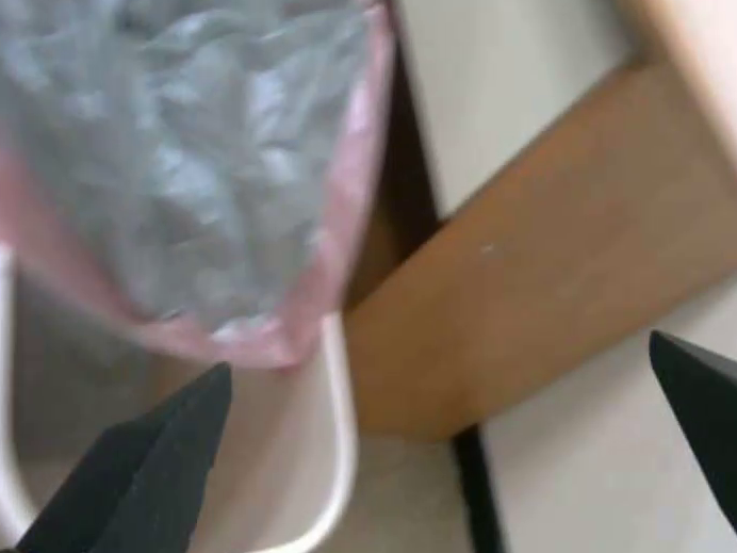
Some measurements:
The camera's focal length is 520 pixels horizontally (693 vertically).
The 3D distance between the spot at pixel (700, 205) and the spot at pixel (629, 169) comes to 4 inches.
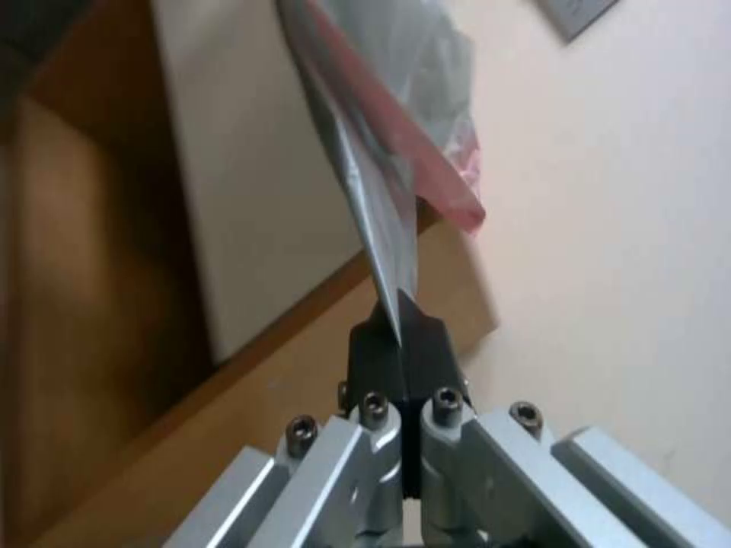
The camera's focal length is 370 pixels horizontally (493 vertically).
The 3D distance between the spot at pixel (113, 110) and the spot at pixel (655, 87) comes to 27 inches.
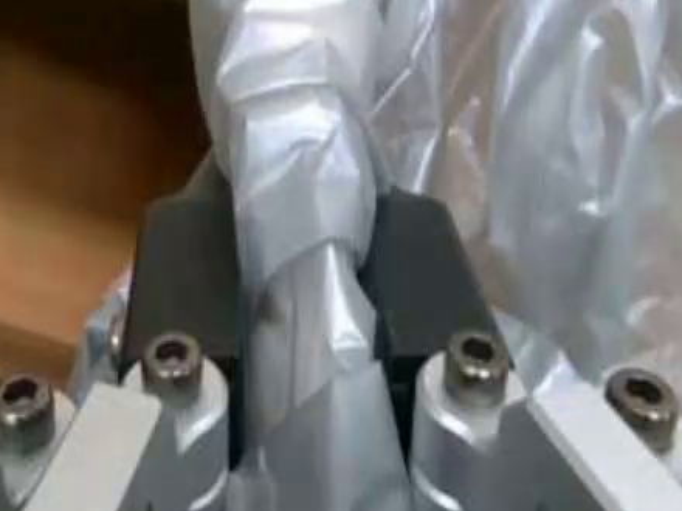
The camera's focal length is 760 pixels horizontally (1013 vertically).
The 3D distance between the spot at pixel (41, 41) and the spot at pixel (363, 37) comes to 20 inches.
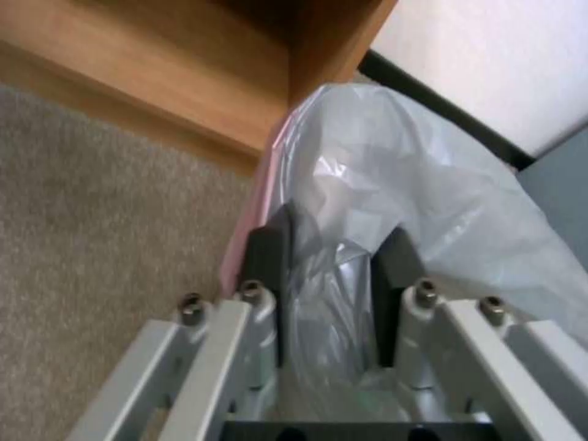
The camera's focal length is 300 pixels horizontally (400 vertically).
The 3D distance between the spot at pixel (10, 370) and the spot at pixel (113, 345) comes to 3 inches.
